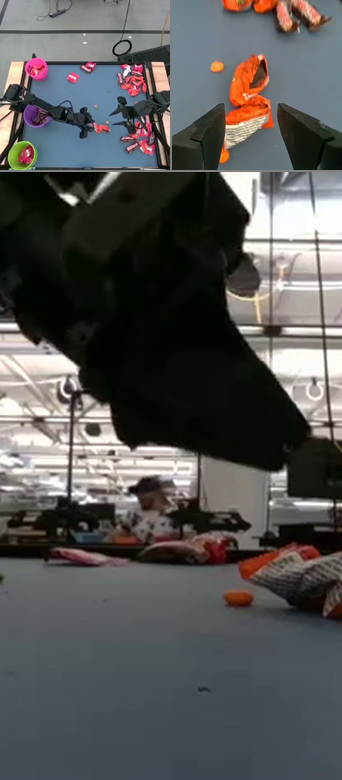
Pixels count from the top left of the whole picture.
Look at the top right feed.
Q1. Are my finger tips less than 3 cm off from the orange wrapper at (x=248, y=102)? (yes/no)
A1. no

